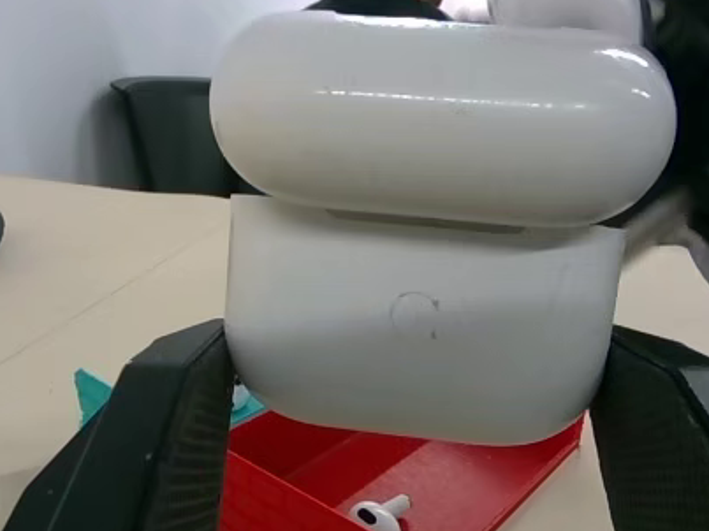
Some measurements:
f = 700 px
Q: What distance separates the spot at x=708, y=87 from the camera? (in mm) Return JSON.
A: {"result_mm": 127}
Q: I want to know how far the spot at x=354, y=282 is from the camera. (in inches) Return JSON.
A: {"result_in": 3.4}
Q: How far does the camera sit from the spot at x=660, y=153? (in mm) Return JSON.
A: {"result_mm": 78}
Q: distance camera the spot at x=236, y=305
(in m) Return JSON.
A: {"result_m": 0.092}
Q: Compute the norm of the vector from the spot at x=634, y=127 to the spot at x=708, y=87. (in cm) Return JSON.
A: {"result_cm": 6.4}
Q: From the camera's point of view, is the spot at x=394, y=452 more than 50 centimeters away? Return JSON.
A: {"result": false}
